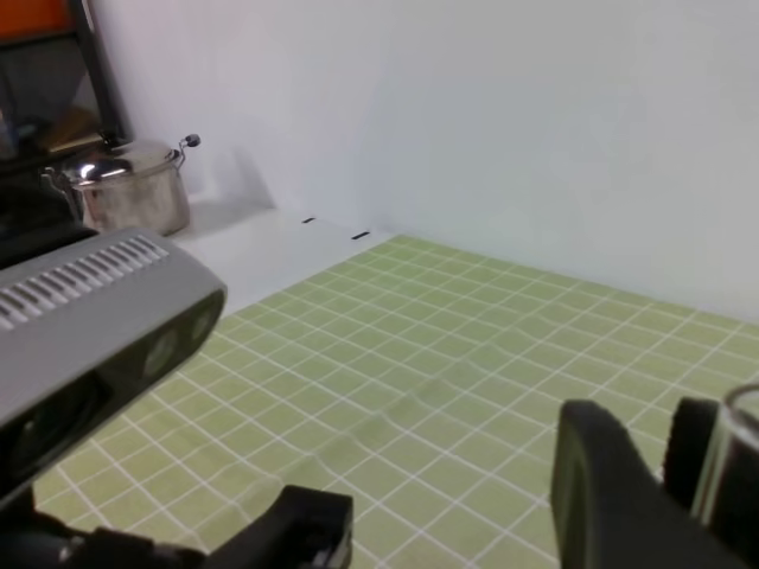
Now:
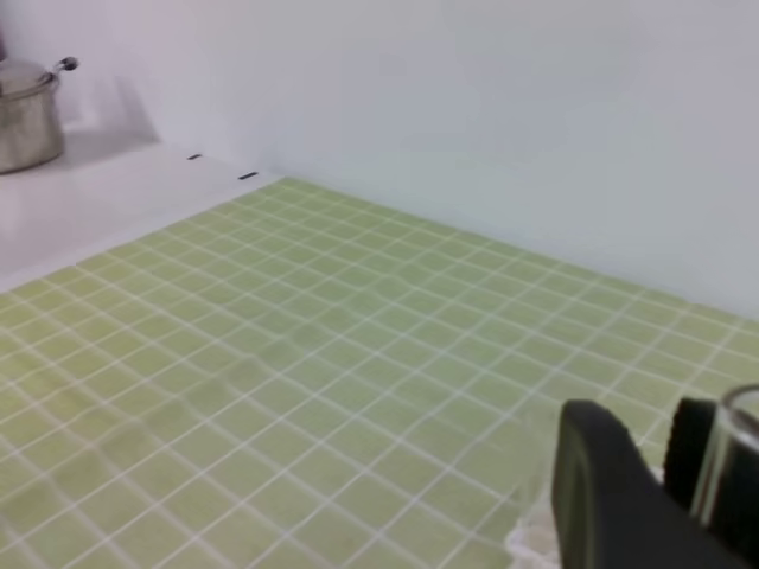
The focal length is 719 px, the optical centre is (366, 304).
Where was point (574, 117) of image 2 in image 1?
[702, 161]
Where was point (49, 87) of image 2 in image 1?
[175, 163]
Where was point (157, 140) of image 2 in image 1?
[272, 206]
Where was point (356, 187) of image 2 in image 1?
[469, 242]
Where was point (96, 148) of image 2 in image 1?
[218, 217]
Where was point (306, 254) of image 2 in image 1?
[424, 310]
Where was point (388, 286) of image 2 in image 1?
[511, 340]
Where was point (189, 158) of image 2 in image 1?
[303, 221]
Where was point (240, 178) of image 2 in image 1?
[353, 238]
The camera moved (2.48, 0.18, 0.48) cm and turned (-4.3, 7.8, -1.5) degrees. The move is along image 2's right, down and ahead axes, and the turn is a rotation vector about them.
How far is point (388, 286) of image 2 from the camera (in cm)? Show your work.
Same point in image 1: (511, 340)
Lens distortion: small
With the camera's turn undone = (511, 340) rotated by (4.3, -7.8, 1.5) degrees = (411, 288)
Disparity in x = 411 - 388 = 23 px
Pixels from centre = 411 - 366 = 45 px
Depth = (focal length * move right - pixels from centre * move ahead) / disparity = (719 * 2.48 - 45 * 0.48) / 23 = (1783.12 - 21.6) / 23 = 1761.52 / 23 = 76.6 cm
